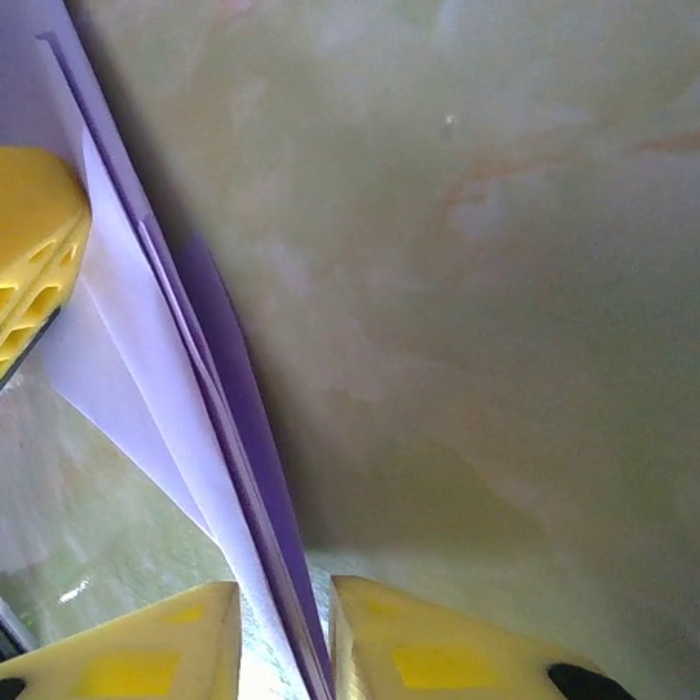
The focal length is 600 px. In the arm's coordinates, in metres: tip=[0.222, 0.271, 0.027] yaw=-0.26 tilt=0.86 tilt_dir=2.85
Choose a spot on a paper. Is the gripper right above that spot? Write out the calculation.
Paper: at (130, 353)
Where the gripper would land: (312, 586)
Gap right in the picture ≈ -0.057 m
Gap up in the picture ≈ 0.023 m
Picture right, in the arm's axes = (cos(yaw), sin(yaw)) = (cos(-0.26), sin(-0.26)) = (0.966, -0.257)
Picture up, in the arm's axes = (-sin(yaw), cos(yaw)) = (0.257, 0.966)
Move = gap right × picture right + gap up × picture up = -0.057 × (0.966, -0.257) + 0.023 × (0.257, 0.966) = (-0.049, 0.037) m
Goal = tip + move = (0.222, 0.271) + (-0.049, 0.037) = (0.173, 0.308) m
Length of the move = √((-0.049)² + 0.037²) = 0.061 m
Lined up (within 0.02 m)? 0.061 ≥ 0.02, so no
